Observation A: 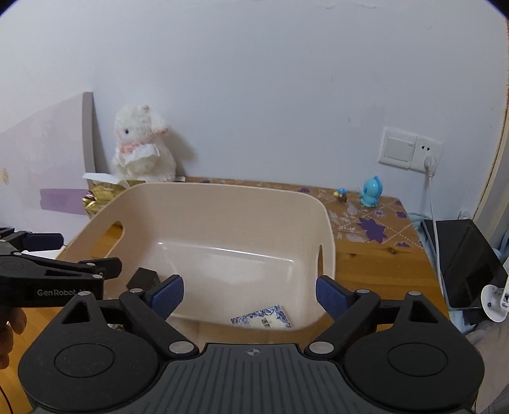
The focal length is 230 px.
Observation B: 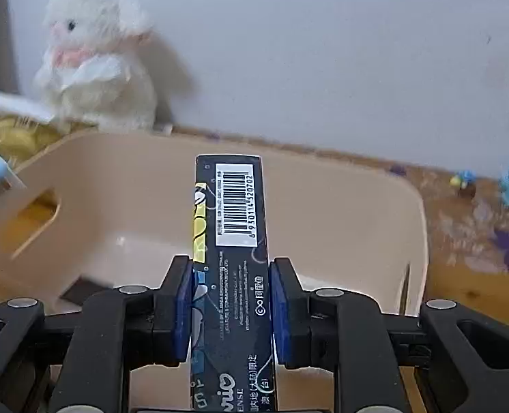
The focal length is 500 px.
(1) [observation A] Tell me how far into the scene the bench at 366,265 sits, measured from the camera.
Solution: roughly 36.5 cm
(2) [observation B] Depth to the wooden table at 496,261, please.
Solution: roughly 48.0 cm
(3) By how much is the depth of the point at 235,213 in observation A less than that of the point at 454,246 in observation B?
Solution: 15.2 cm
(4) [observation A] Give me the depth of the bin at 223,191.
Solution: roughly 33.7 cm
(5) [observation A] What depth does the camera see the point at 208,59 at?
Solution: roughly 43.6 cm
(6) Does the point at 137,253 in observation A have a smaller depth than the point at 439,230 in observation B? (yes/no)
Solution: yes
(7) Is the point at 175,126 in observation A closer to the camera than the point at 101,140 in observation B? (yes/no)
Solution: no
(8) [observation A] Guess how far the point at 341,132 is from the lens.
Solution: roughly 48.6 cm
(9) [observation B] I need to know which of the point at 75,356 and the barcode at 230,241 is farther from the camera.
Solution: the barcode at 230,241
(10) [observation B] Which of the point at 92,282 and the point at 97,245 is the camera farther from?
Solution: the point at 97,245
